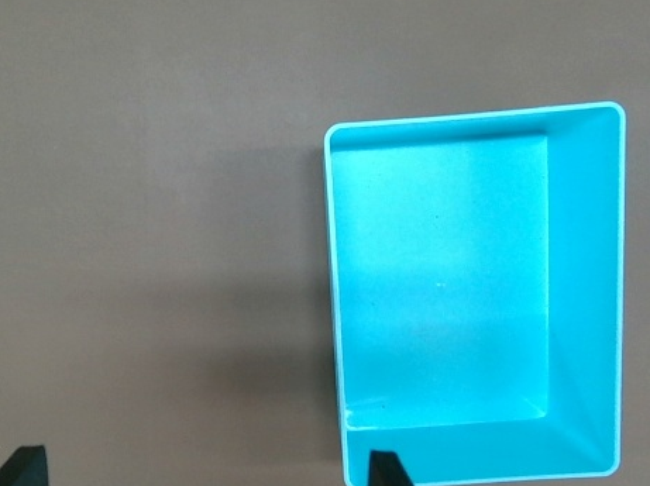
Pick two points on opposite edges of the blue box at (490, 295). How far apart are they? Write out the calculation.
Actual size ≈ 25.1 cm
Edges: (334, 305), (622, 288)
Size in pixels = sqrt((622 - 334)^2 + (305 - 288)^2) = 289 px
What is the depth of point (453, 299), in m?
0.55
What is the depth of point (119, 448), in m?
0.58
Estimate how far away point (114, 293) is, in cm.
56.2
